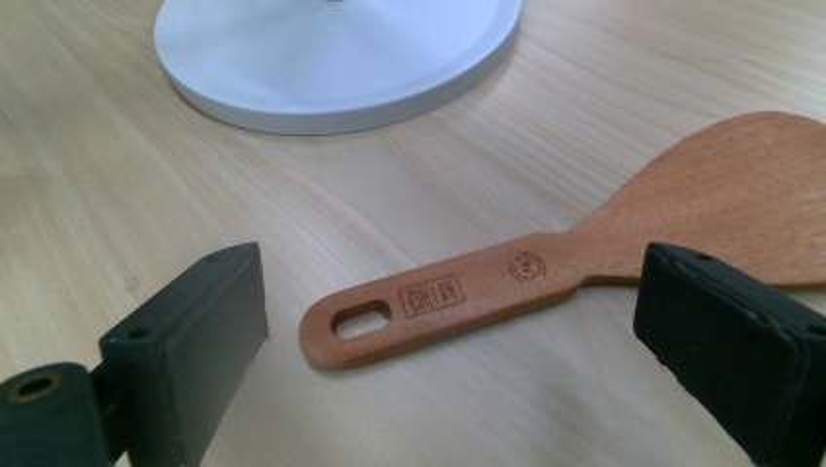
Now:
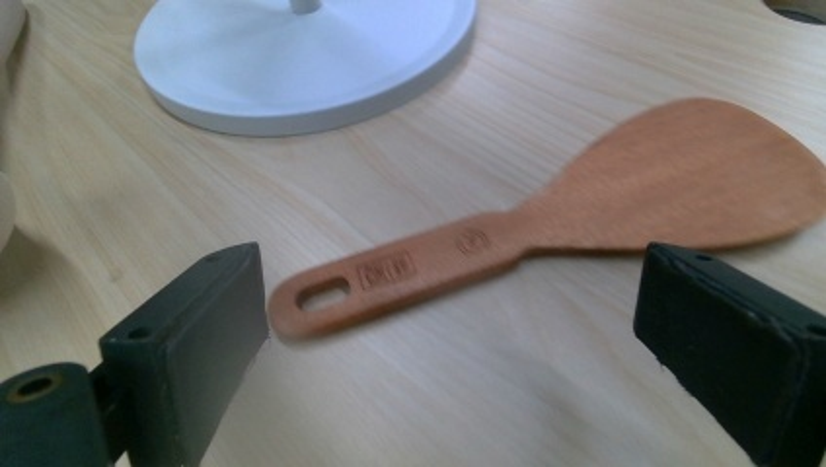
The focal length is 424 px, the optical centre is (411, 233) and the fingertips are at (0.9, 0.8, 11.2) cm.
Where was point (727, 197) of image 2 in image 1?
[811, 226]
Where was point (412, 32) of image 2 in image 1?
[452, 26]
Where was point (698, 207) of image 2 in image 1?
[778, 236]
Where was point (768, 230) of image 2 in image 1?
out of view
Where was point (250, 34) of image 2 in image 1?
[274, 23]
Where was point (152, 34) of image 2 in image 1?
[174, 18]
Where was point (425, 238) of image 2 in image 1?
[474, 259]
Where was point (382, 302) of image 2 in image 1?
[427, 331]
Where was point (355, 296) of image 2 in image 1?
[397, 323]
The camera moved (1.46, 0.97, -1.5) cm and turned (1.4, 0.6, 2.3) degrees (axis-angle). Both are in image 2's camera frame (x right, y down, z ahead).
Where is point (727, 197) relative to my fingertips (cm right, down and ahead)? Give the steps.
Same point in image 1: (811, 226)
Lens distortion: small
With the camera's turn undone = (811, 226) rotated by (-1.4, -0.6, -2.3) degrees = (802, 221)
Parallax in x = 802 - 727 = 75 px
Pixels from centre = 802 - 411 = 391 px
Depth = (focal length * move right - pixels from centre * move ahead) / parallax = (424 * 1.46 - 391 * (-1.5)) / 75 = (619.04 - (-586.5)) / 75 = 1205.54 / 75 = 16.1 cm
Right of the camera ~ 12.2 cm
Down from the camera ~ -1.4 cm
Offset = (right, down, depth) - fingertips = (12.2, -1.4, 16.1) - (0.9, 0.8, 11.2) = (11.3, -2.2, 4.9) cm
Between the fingers? no
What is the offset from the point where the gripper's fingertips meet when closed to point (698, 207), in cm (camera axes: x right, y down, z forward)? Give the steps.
Same point in image 1: (778, 236)
Lens distortion: small
With the camera's turn undone = (778, 236) rotated by (-1.4, -0.6, -2.3) degrees = (770, 232)
Parallax in x = 770 - 698 = 72 px
Pixels from centre = 770 - 411 = 359 px
Depth = (focal length * move right - pixels from centre * move ahead) / parallax = (424 * 1.46 - 359 * (-1.5)) / 72 = (619.04 - (-538.5)) / 72 = 1157.54 / 72 = 16.1 cm
Right of the camera = (x - centre x) * depth / focal length = (698 - 411) * 16.1 / 424 = 10.9 cm
Down from the camera = (y - centre y) * depth / focal length = (207 - 233) * 16.1 / 424 = -1.0 cm
Offset = (right, down, depth) - fingertips = (10.9, -1.0, 16.1) - (0.9, 0.8, 11.2) = (10.0, -1.8, 4.9) cm
Between the fingers? no
